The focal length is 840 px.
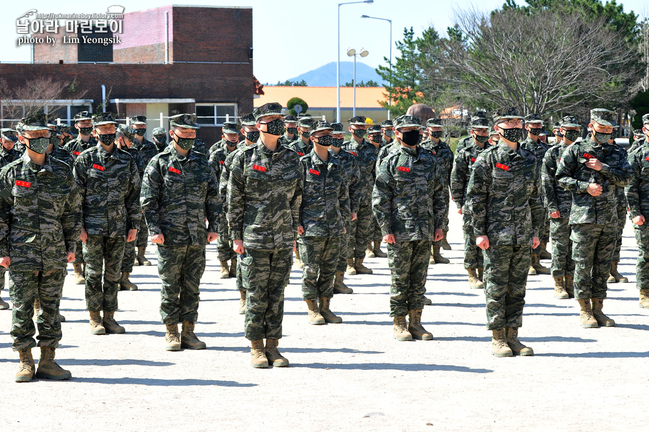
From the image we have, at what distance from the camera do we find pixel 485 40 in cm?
4244

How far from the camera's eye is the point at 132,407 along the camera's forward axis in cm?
695

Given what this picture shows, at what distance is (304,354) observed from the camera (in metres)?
8.90

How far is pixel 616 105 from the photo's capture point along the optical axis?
142ft

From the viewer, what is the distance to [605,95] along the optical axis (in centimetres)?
4215

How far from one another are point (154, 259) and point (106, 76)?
34.3 m

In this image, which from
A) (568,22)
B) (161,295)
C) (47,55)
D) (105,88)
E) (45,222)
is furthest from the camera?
(47,55)

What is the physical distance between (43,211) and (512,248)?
458 cm

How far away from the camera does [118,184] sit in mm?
10040

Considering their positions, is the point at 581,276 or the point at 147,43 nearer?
the point at 581,276

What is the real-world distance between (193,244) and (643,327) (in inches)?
213

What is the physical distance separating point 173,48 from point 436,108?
53.1 feet

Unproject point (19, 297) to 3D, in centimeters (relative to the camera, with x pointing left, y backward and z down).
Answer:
(275, -761, 74)

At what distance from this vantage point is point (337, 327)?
1028 cm

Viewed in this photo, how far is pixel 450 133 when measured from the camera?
4806cm

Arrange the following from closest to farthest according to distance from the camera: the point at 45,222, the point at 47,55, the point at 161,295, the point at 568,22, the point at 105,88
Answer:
1. the point at 45,222
2. the point at 161,295
3. the point at 568,22
4. the point at 105,88
5. the point at 47,55

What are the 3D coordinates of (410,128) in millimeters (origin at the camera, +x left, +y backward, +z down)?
(-961, -9298, -970)

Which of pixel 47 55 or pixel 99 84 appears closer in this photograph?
pixel 99 84

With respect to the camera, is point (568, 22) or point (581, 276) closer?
point (581, 276)

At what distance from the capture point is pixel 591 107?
4220cm

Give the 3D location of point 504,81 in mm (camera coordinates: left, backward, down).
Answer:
(-9071, -42041, -6781)

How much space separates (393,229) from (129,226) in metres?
3.16

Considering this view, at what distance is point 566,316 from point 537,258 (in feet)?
12.7
